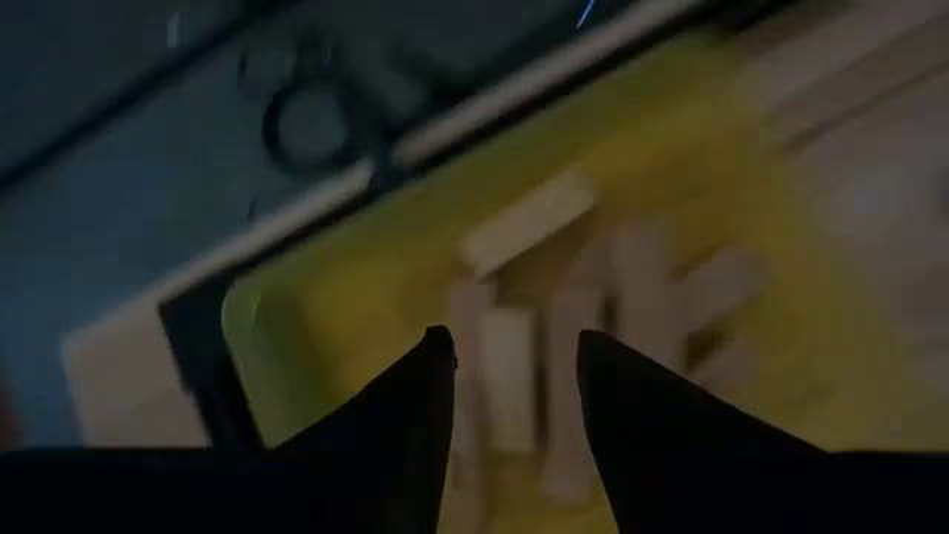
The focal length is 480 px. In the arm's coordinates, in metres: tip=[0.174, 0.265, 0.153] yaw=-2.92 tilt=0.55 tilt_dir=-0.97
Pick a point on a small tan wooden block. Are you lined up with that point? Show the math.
Small tan wooden block: at (574, 310)
Where the gripper would land: (559, 352)
Gap right in the image ~ 0.008 m
Gap up in the image ~ 0.020 m
Image right, in the arm's axes = (cos(yaw), sin(yaw)) = (cos(-2.92), sin(-2.92)) = (-0.976, -0.220)
Image up, in the arm's axes = (-sin(yaw), cos(yaw)) = (0.220, -0.976)
Move = gap right * image right + gap up * image up = 0.008 * (-0.976, -0.220) + 0.020 * (0.220, -0.976) = (-0.003, -0.021) m
New position = tip + move = (0.174, 0.265) + (-0.003, -0.021) = (0.171, 0.244) m
Length of the move = sqrt((-0.003)**2 + (-0.021)**2) = 0.021 m
Lined up (within 0.02 m)? 0.021 >= 0.02, so no
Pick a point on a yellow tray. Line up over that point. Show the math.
Yellow tray: at (331, 310)
Where the gripper would land: (559, 352)
Gap right in the image ~ -0.137 m
Gap up in the image ~ 0.026 m
Image right, in the arm's axes = (cos(yaw), sin(yaw)) = (cos(-2.92), sin(-2.92)) = (-0.976, -0.220)
Image up, in the arm's axes = (-sin(yaw), cos(yaw)) = (0.220, -0.976)
Move = gap right * image right + gap up * image up = -0.137 * (-0.976, -0.220) + 0.026 * (0.220, -0.976) = (0.139, 0.005) m
New position = tip + move = (0.174, 0.265) + (0.139, 0.005) = (0.313, 0.270) m
Length of the move = sqrt(0.139**2 + 0.005**2) = 0.139 m
Already lined up (within 0.02 m)? 0.139 >= 0.02, so no
